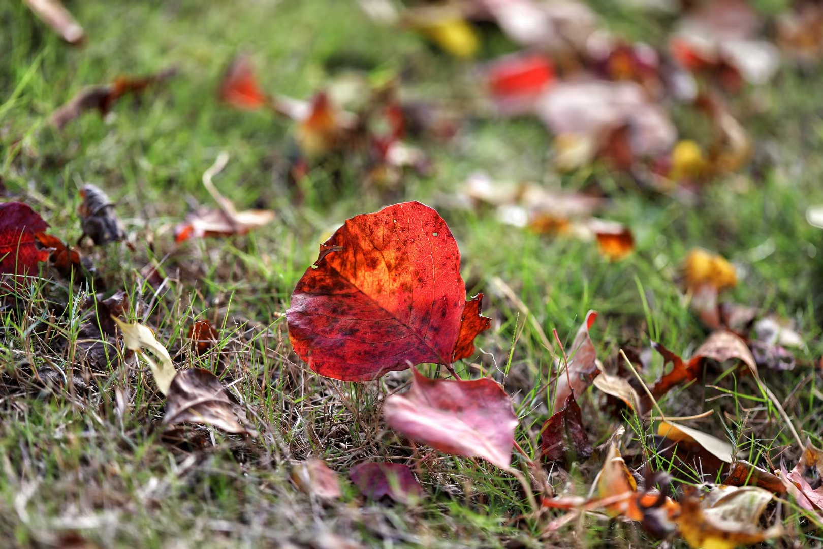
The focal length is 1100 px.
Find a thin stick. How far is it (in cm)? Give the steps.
Pixel: (643, 384)
Edge pixels: (620, 349), (666, 420)
Apparent span = sqrt((666 - 620)**2 + (420 - 349)**2) = 85 px
True span ~ 3.0 cm
Depth = focal length * true span / apparent span = 1100 * 3.0 / 85 = 38.8 cm
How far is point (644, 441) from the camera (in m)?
0.387
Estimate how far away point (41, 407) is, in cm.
35.3
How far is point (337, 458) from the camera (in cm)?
36.9
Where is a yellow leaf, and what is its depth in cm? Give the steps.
Pixel: (149, 342)
Edge pixels: (113, 316), (170, 385)
Apparent span = sqrt((170 - 113)**2 + (385 - 316)**2) = 89 px
True span ~ 3.0 cm
Depth = focal length * true span / apparent span = 1100 * 3.0 / 89 = 37.1 cm
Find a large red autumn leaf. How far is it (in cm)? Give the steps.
Pixel: (384, 297)
Edge pixels: (294, 346), (459, 256)
Apparent span = sqrt((459 - 294)**2 + (346 - 256)**2) = 188 px
True span ~ 6.3 cm
Depth = focal length * true span / apparent span = 1100 * 6.3 / 188 = 36.9 cm
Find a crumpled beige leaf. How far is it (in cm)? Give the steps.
Pixel: (201, 401)
Edge pixels: (170, 386), (256, 432)
Apparent span = sqrt((256 - 170)**2 + (432 - 386)**2) = 98 px
True span ~ 3.1 cm
Depth = focal length * true span / apparent span = 1100 * 3.1 / 98 = 34.8 cm
